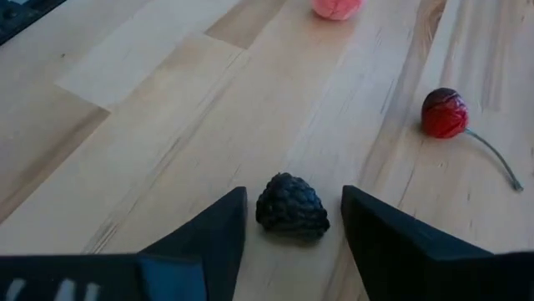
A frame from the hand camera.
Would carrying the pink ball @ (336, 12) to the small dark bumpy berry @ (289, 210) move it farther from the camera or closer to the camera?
closer
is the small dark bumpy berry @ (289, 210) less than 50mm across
yes
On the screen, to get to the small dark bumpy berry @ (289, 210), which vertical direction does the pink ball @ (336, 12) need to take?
down
